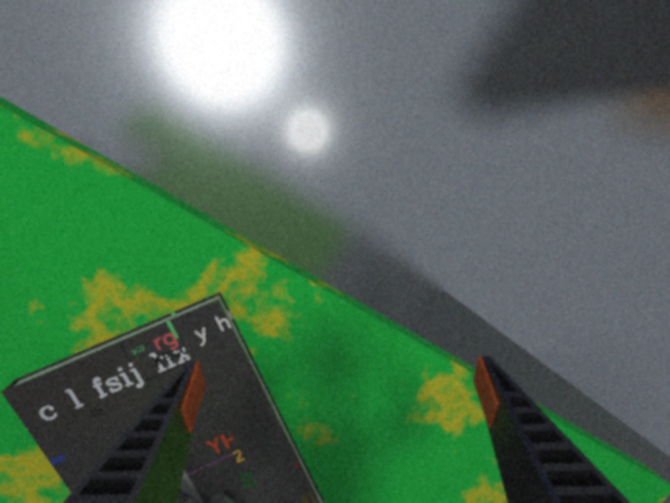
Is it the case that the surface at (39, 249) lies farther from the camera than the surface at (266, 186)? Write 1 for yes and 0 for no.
0
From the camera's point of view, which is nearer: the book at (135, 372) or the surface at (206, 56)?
The book at (135, 372).
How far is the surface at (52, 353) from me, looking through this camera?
27.8 centimeters.
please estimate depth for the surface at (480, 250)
113.5 centimeters.
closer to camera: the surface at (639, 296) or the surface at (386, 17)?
The surface at (386, 17).
